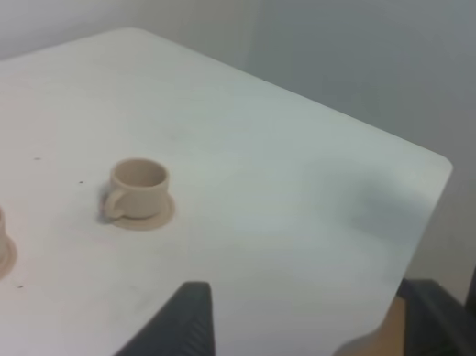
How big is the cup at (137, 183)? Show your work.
Physical size ~ 5.7 cm
Edges: (135, 220), (140, 158)
Size in pixels = sqrt((140 - 135)**2 + (220 - 158)**2) = 62 px
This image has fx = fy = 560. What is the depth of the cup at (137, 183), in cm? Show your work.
Distance from the camera = focal length * physical size / size in pixels = 560 * 5.7 / 62 = 51.5 cm
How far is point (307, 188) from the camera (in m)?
0.625
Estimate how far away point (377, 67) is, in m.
1.176
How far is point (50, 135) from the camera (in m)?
0.589
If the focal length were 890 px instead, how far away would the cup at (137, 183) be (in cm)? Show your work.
Distance from the camera = focal length * physical size / size in pixels = 890 * 5.7 / 62 = 81.8 cm
